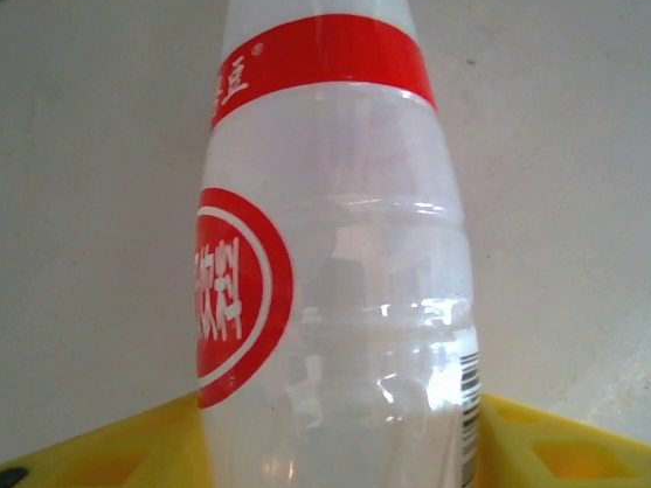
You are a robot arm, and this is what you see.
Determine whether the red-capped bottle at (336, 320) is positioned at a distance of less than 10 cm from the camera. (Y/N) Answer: Y
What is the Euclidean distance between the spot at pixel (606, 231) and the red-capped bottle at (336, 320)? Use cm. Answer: Around 8.7 cm, point to point.
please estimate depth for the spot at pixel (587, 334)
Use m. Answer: It's 0.114 m away.
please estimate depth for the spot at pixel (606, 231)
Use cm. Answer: Roughly 11.4 cm.
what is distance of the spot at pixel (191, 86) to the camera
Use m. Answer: Its depth is about 0.121 m.
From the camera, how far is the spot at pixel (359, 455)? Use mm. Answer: It's roughly 63 mm from the lens.
